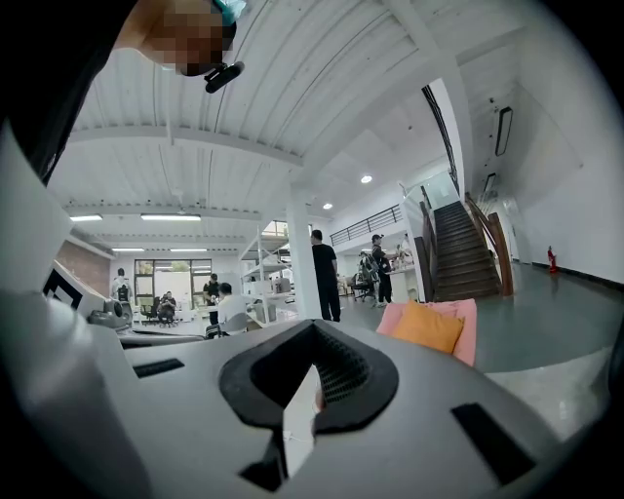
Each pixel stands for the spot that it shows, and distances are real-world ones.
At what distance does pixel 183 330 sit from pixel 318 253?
201.69 inches

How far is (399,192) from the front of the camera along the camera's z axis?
630.3 cm

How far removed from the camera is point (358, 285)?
14.015 feet

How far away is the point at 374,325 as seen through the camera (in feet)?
7.18

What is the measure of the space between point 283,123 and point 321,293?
2.44m

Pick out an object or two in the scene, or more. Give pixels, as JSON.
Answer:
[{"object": "armchair", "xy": [466, 321]}]

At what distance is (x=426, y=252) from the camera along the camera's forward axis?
254.5 cm

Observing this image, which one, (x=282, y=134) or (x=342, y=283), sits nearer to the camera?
(x=282, y=134)

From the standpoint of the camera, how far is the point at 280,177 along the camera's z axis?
8.162 ft

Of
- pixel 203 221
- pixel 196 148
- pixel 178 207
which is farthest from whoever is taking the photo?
pixel 203 221

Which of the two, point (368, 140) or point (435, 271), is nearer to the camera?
point (435, 271)

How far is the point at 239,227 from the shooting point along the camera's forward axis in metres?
4.35

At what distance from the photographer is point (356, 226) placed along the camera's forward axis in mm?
7822

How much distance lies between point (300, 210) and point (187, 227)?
3.78 meters

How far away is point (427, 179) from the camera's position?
215.56 inches

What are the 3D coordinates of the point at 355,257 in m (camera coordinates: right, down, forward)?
(2.316, 0.395, 7.910)

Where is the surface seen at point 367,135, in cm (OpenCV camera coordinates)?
(182.3, -387.4, 410.2)

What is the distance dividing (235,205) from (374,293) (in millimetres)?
4398
